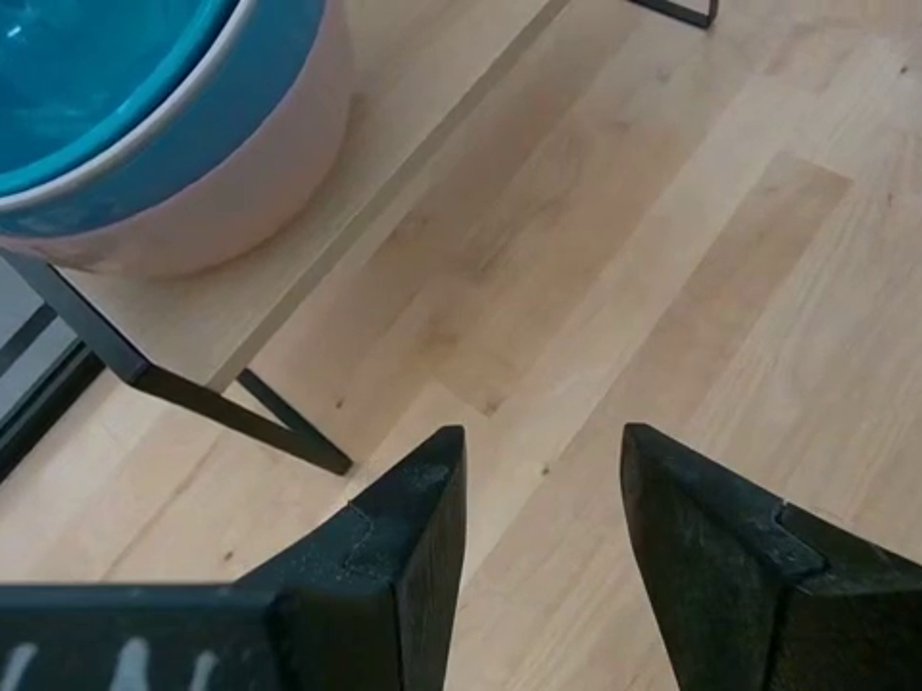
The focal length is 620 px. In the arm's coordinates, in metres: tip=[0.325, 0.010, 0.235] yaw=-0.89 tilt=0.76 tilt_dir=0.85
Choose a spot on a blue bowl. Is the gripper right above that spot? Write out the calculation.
Blue bowl: pixel (18, 79)
Spot straight below the gripper: (590, 563)
Offset right in the picture ≈ -0.193 m
Offset up in the picture ≈ 0.156 m
Picture right, in the arm's axes = (cos(yaw), sin(yaw)) = (cos(-0.89), sin(-0.89)) = (0.629, -0.777)
Picture up, in the arm's axes = (-sin(yaw), cos(yaw)) = (0.777, 0.629)
Move = offset right · picture right + offset up · picture up = -0.193 · (0.629, -0.777) + 0.156 · (0.777, 0.629) = (0.000, 0.248) m
New position = tip + move = (0.325, 0.010) + (0.000, 0.248) = (0.325, 0.258) m
Length of the move = √(0.000² + 0.248²) = 0.248 m
Lined up (within 0.02 m)? 0.248 ≥ 0.02, so no
